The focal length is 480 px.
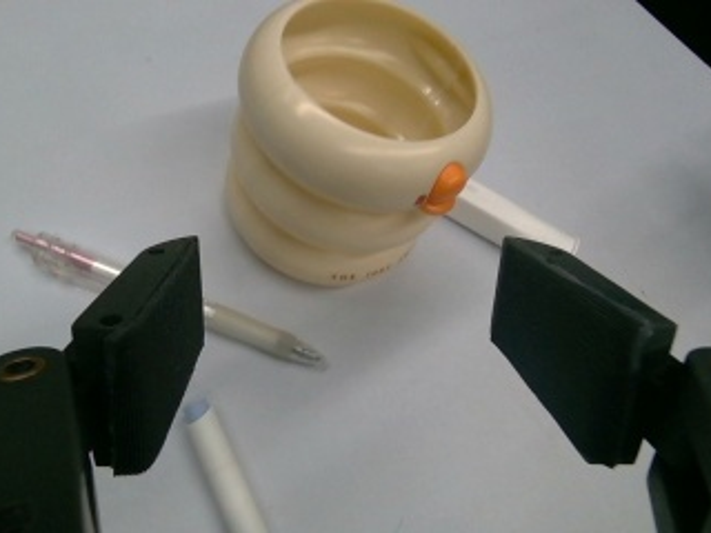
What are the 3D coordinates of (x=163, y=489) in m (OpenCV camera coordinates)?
(-0.074, 0.086, 0.178)

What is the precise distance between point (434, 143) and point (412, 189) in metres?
0.018

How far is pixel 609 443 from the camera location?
0.081 metres

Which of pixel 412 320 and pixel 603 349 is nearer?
pixel 603 349

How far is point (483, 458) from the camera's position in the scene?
226mm

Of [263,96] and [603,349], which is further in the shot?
[263,96]

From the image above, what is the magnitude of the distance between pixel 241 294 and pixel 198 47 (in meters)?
0.169

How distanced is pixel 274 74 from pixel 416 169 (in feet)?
0.194

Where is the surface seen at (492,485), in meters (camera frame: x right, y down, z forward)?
(0.061, 0.098, 0.221)

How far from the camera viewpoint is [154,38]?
283 millimetres

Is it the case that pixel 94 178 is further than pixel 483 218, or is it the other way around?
pixel 483 218

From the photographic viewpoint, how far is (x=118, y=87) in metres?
0.259

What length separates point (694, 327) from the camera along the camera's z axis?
0.311m

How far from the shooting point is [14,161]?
0.721 feet

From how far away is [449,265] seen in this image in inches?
10.74

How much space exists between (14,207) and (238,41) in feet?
0.566

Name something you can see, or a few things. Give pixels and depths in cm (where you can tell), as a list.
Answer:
- long white stick [225, 476]: 18.4 cm
- clear pen [247, 329]

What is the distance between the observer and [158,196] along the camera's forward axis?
23.5 cm
